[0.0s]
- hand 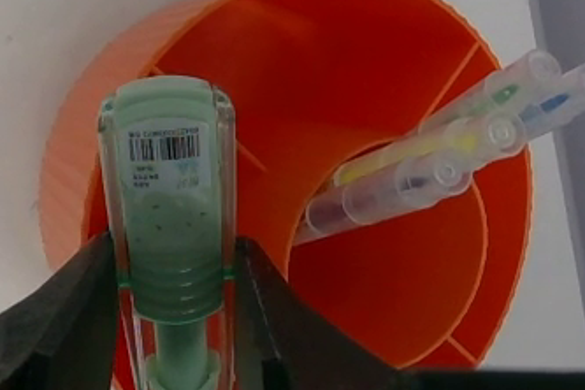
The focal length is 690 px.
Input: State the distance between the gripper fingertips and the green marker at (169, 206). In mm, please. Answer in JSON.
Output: {"estimate_mm": 18}
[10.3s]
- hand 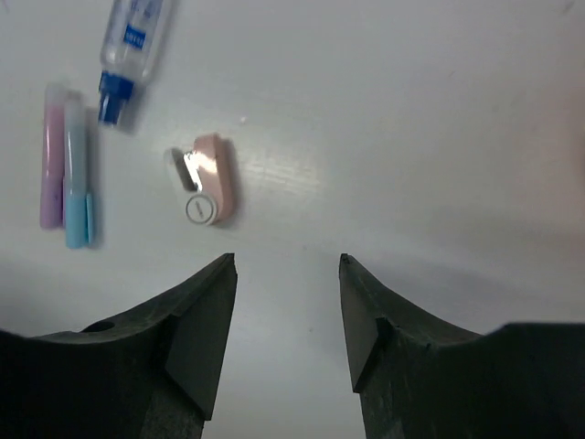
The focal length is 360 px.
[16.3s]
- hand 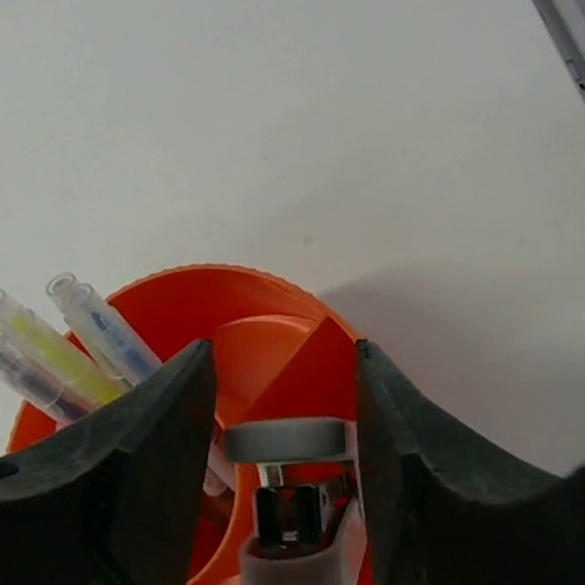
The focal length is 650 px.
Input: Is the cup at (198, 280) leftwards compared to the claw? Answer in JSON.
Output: {"estimate": true}
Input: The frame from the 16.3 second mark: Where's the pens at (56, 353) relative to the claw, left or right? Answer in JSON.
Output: {"estimate": "left"}
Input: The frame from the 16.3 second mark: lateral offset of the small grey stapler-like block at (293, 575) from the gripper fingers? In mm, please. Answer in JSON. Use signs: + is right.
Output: {"right_mm": 3}
